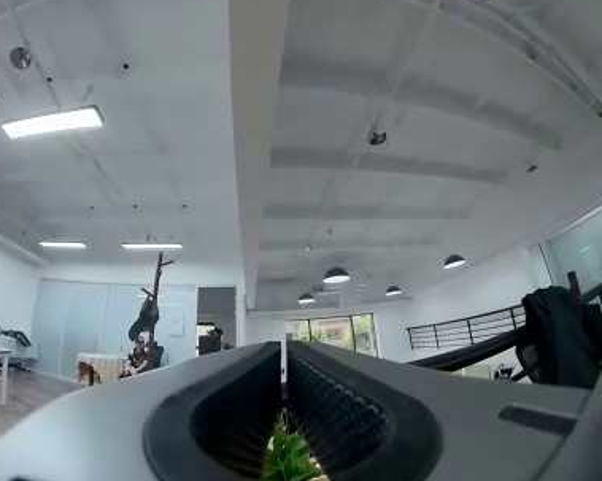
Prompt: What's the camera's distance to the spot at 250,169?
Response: 1.52 m

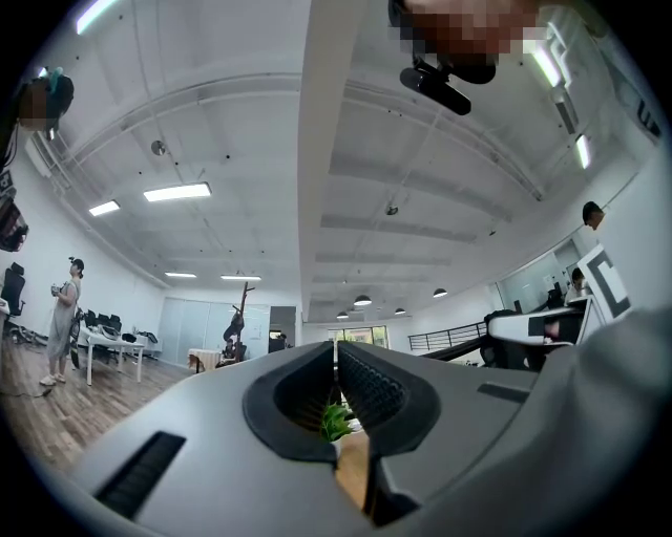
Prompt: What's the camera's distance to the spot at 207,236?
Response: 3.58 m

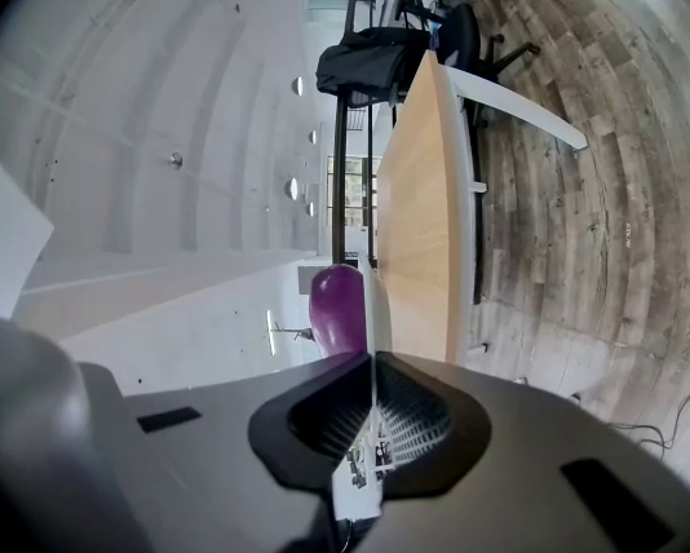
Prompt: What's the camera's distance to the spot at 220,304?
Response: 4.08 m

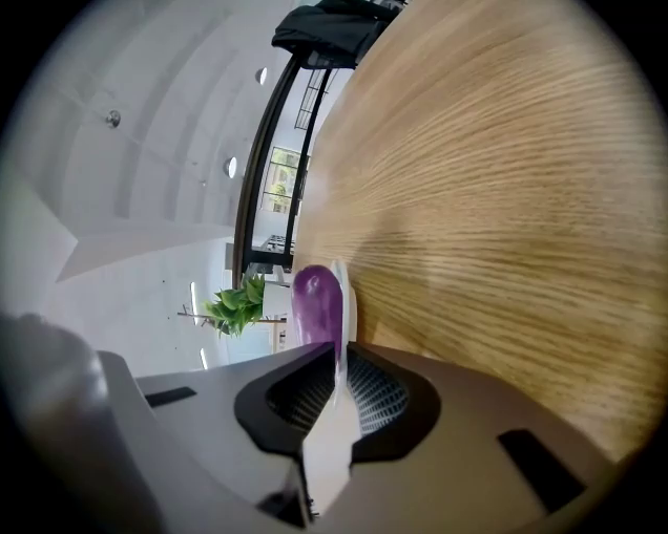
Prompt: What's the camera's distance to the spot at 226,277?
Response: 4.86 m

